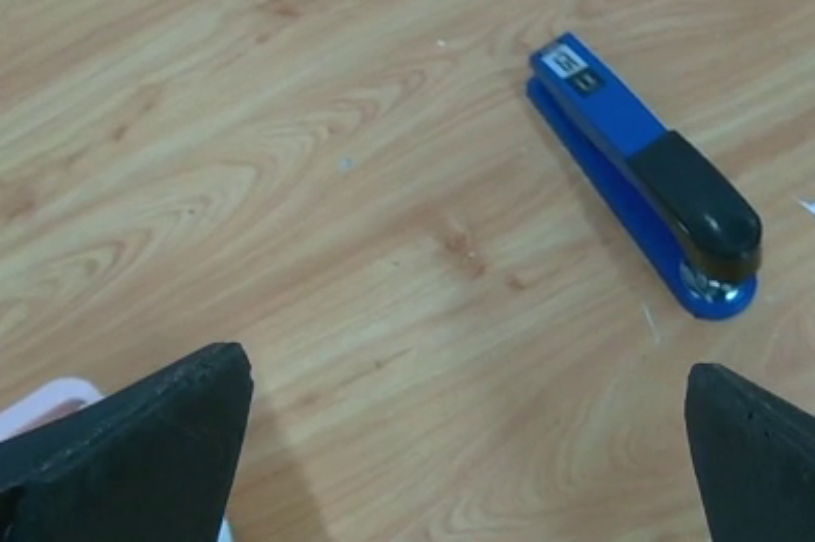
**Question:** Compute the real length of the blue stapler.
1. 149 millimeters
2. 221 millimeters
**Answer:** 1.

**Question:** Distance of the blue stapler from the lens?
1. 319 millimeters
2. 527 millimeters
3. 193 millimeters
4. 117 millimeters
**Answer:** 1.

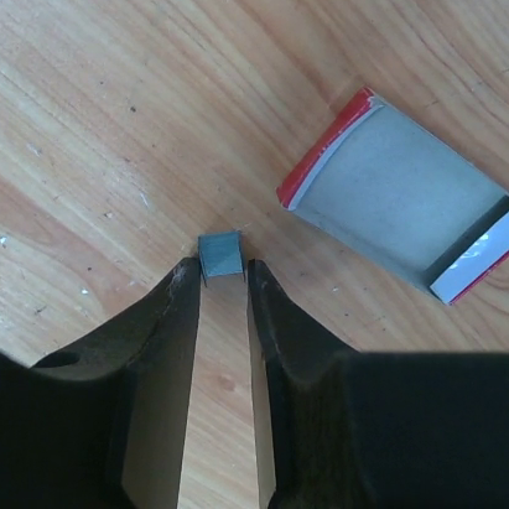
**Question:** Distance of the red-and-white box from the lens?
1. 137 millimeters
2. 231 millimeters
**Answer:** 1.

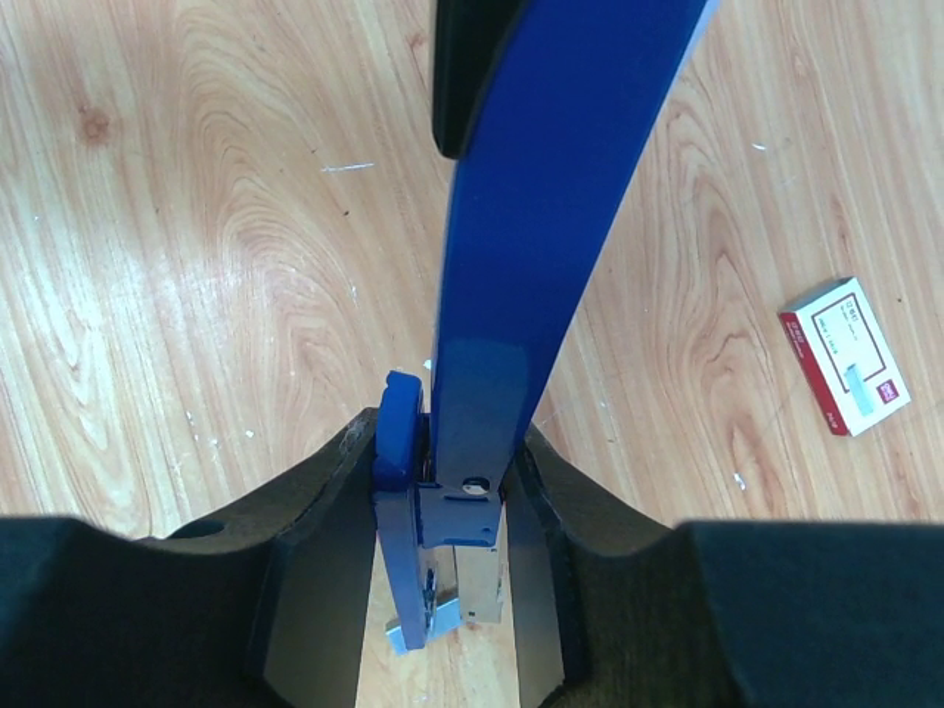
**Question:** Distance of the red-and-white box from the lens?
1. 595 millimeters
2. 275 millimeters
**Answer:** 2.

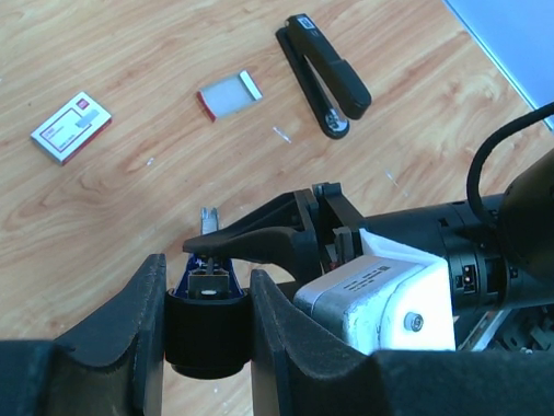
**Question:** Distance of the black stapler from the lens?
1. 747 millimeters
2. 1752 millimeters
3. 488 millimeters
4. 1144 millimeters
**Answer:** 3.

